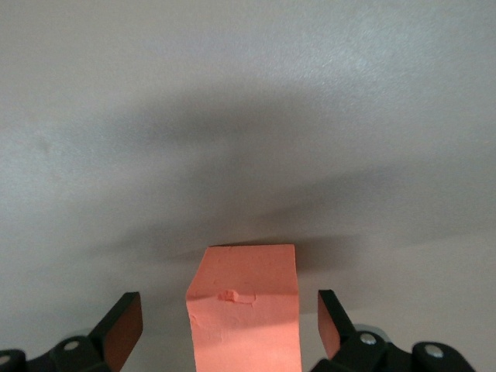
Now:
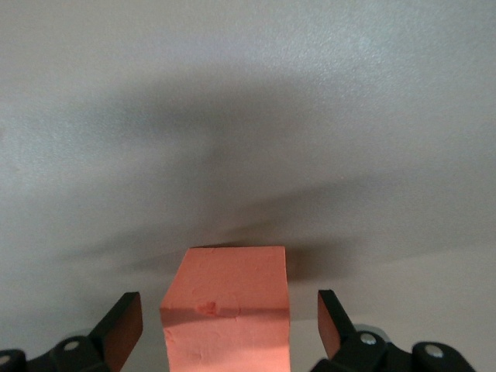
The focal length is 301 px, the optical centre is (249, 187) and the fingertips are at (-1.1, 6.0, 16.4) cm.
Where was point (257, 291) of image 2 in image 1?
[270, 282]
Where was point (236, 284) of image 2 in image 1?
[252, 276]
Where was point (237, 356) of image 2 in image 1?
[253, 339]
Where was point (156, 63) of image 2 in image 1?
[180, 84]
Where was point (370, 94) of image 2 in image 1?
[367, 107]
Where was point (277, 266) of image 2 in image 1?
[288, 261]
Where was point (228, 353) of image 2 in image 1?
[245, 336]
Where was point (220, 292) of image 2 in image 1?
[238, 282]
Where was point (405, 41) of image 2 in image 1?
[397, 61]
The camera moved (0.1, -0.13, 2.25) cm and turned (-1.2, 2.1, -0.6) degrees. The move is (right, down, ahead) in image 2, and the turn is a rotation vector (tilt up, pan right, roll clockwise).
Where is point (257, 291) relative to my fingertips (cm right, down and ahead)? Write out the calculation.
In image 1: (270, 282)
Lens distortion: small
With the camera's turn undone = (270, 282) rotated by (1.2, -2.1, 0.6) degrees = (258, 275)
Shift in y = 275 - 291 = -16 px
Pixels from centre = 275 - 187 = 88 px
Depth = (focal length · move down - pixels from centre · move ahead) / shift = (301 · (-0.13) - 88 · 2.25) / (-16) = (-39.13 - 198) / (-16) = -237.13 / (-16) = 14.8 cm
Right of the camera = (x - centre x) · depth / focal length = (257 - 249) · 14.8 / 301 = 0.4 cm
Down from the camera = (y - centre y) · depth / focal length = (291 - 187) · 14.8 / 301 = 5.1 cm
From the fingertips = (right, down, depth) - fingertips = (0.4, 5.1, 14.8) - (-1.1, 6.0, 16.4) = (1.5, -0.9, -1.6) cm
Between the fingers? yes
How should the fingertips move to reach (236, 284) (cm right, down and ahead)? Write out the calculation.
In image 1: (252, 276)
Lens distortion: small
With the camera's turn undone = (252, 276) rotated by (1.2, -2.1, 0.6) degrees = (240, 269)
Shift in y = 269 - 284 = -15 px
Pixels from centre = 269 - 187 = 82 px
Depth = (focal length · move down - pixels from centre · move ahead) / shift = (301 · (-0.13) - 82 · 2.25) / (-15) = (-39.13 - 184.5) / (-15) = -223.63 / (-15) = 14.9 cm
Right of the camera = (x - centre x) · depth / focal length = (236 - 249) · 14.9 / 301 = -0.6 cm
Down from the camera = (y - centre y) · depth / focal length = (284 - 187) · 14.9 / 301 = 4.8 cm
From the fingertips = (right, down, depth) - fingertips = (-0.6, 4.8, 14.9) - (-1.1, 6.0, 16.4) = (0.5, -1.2, -1.5) cm
Between the fingers? maybe
